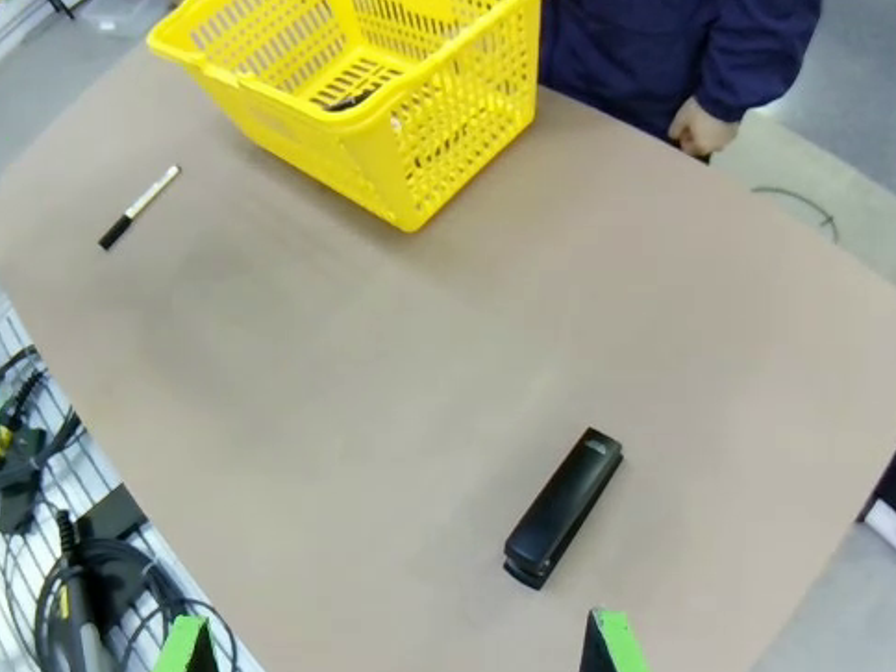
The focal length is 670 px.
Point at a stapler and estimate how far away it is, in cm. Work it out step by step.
Position in the image: (561, 504)
Edge pixels: (514, 578), (606, 435)
Size in the image = sqrt((606 - 514)**2 + (578 - 435)**2) = 170 px
Physical size ~ 11.9 cm
Distance from the camera = focal length * physical size / size in the image = 670 * 11.9 / 170 = 46.9 cm
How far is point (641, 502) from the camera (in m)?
0.46
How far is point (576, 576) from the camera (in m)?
0.47
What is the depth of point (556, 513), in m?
0.44
